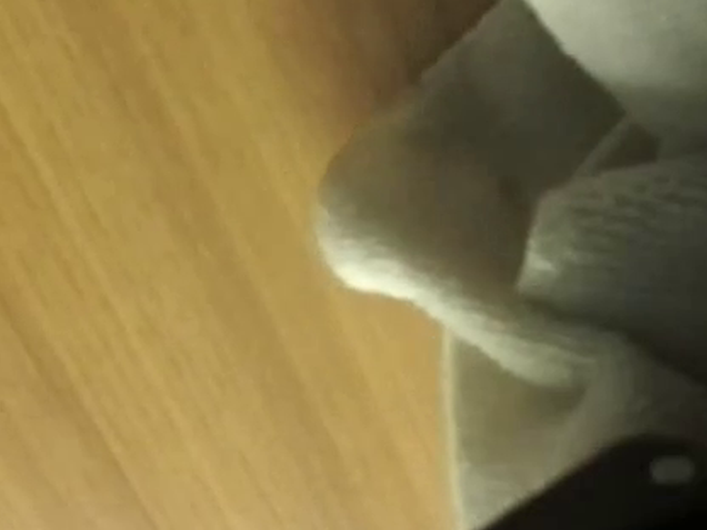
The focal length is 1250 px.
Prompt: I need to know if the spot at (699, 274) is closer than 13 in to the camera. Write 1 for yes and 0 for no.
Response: 1

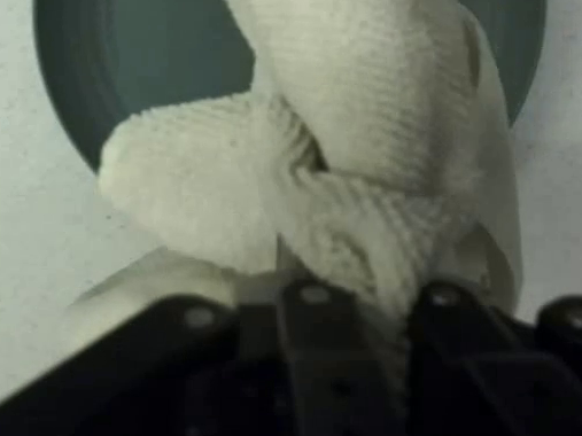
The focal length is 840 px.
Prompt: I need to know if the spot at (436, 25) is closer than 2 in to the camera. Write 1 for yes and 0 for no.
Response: 0

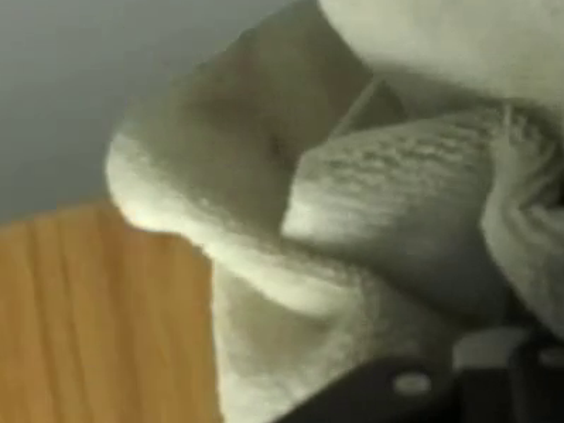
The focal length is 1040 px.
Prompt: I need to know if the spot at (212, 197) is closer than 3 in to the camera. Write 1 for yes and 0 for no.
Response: 0

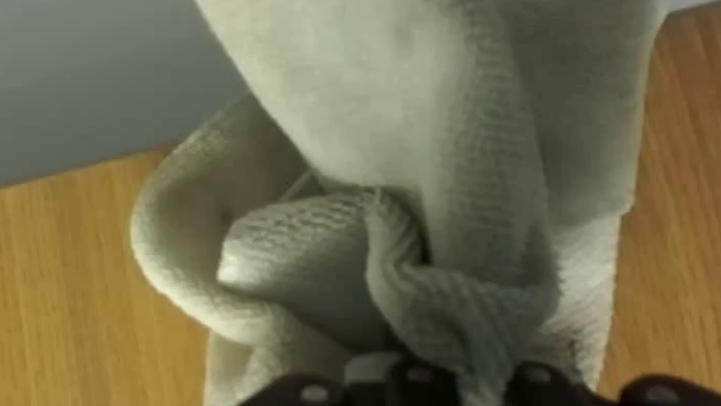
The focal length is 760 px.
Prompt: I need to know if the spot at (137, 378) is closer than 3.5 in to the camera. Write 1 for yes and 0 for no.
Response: 0

